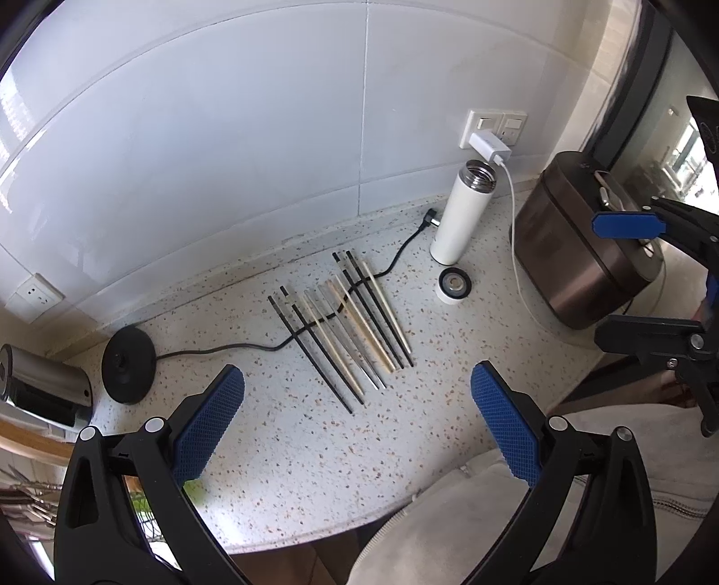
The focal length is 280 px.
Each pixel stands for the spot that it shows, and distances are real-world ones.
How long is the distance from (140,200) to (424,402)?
0.512 m

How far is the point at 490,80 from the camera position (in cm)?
31.7

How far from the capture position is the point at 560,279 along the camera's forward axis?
0.411 m

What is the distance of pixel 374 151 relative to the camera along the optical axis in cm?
39.2

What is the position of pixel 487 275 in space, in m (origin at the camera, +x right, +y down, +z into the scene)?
(0.269, -0.036, 0.518)

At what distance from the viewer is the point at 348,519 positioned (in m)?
0.319

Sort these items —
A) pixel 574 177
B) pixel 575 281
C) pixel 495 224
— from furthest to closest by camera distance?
1. pixel 495 224
2. pixel 575 281
3. pixel 574 177

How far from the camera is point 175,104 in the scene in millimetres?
202

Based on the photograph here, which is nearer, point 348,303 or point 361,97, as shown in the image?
point 361,97

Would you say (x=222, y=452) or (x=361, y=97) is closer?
(x=361, y=97)

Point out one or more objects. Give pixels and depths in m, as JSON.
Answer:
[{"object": "dark cooker", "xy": [579, 242], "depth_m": 0.337}, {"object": "white open flask", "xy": [459, 216], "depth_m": 0.410}, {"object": "speckled counter", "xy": [314, 449], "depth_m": 0.371}, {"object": "plugged-in charger", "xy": [487, 146], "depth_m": 0.393}]

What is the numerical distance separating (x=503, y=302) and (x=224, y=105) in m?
0.559

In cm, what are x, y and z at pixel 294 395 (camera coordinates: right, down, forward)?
(-9.4, 16.0, 40.9)

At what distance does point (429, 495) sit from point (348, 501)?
0.123m

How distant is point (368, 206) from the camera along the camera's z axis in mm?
503

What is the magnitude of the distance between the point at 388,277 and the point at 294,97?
0.344 m

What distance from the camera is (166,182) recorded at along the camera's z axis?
10.96 inches

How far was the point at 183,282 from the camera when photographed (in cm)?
44.4
